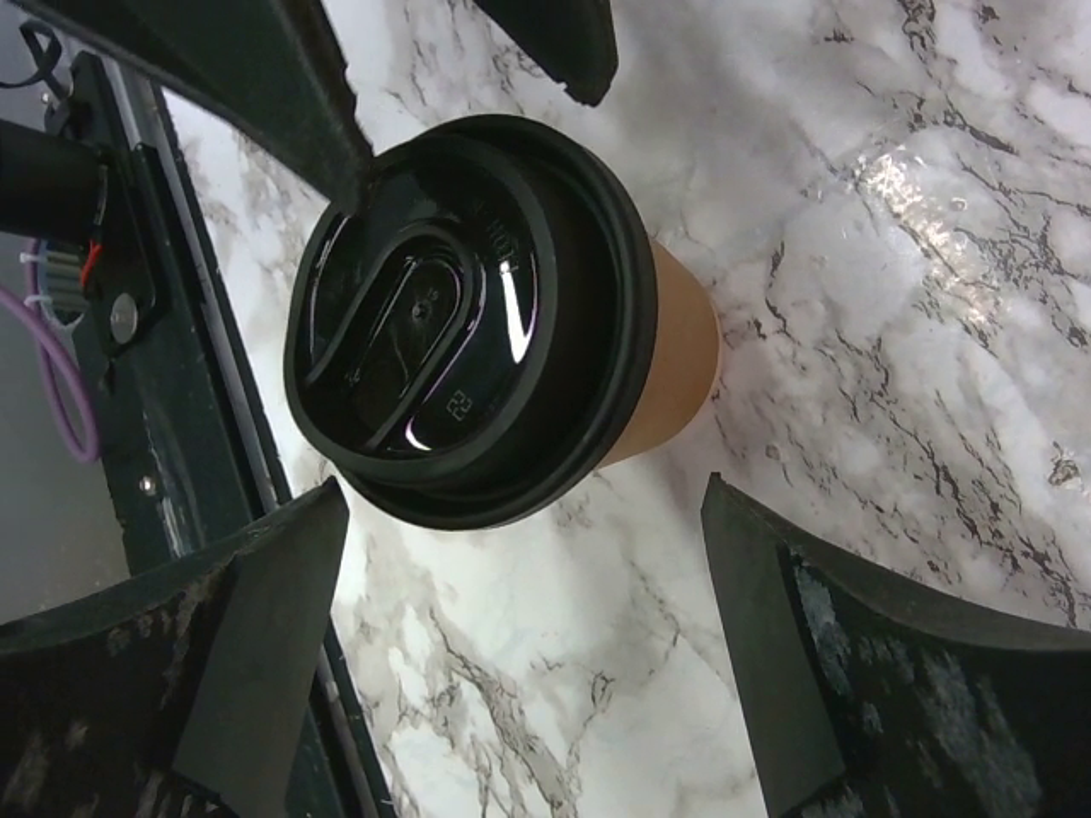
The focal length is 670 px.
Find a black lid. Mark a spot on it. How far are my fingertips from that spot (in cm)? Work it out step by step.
Where the fingertips would meet: at (522, 501), depth ≈ 14.9 cm
Black lid: at (471, 322), depth ≈ 12.5 cm
Forward = object depth − fingertip depth = 12.5 − 14.9 = -2.4 cm
Right of the fingertips ≈ -0.9 cm
Down from the fingertips ≈ -3.6 cm
Straight-line distance = √(forward² + right² + down²) = √((-2.4)² + (-0.9)² + (-3.6)²) = 4.4 cm
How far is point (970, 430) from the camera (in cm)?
17.3
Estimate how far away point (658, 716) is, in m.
0.22
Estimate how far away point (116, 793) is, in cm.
7.3
